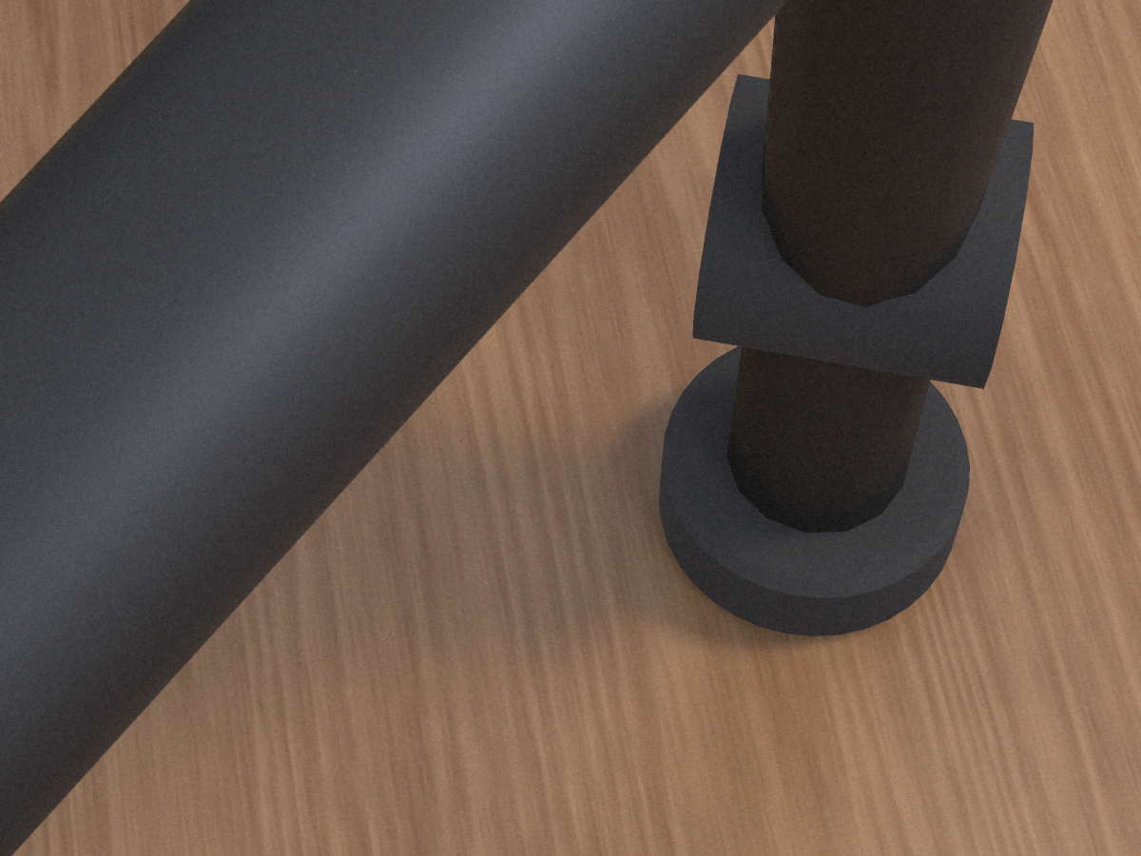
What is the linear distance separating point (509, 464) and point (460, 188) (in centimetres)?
53.4

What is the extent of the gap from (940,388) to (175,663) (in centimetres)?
56.7

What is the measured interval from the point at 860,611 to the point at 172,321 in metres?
0.518

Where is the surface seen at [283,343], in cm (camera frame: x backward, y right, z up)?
(-30.6, -3.5, 1.0)

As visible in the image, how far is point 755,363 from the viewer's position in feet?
2.417

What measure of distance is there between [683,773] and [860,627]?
0.075m

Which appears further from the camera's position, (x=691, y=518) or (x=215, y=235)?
(x=691, y=518)

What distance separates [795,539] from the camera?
79.0 centimetres

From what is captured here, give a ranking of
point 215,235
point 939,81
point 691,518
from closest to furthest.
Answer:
point 215,235, point 939,81, point 691,518

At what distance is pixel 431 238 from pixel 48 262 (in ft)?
0.152

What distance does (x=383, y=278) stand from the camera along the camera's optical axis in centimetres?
30.9

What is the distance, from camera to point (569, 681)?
2.634 ft

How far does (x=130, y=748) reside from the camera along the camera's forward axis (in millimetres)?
789

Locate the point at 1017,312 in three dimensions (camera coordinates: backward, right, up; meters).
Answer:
(-0.877, 0.155, 0.040)

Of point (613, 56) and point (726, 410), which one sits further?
point (726, 410)

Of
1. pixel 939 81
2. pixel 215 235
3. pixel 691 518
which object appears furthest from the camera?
pixel 691 518

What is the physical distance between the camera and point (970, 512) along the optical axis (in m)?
0.836

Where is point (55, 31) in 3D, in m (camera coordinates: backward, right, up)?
(-0.935, -0.191, 0.147)

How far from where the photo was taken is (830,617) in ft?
2.615

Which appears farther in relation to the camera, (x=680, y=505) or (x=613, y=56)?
(x=680, y=505)

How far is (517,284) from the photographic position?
330 millimetres

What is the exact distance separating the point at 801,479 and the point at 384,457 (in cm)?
15.3

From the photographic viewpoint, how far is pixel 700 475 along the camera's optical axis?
2.631ft
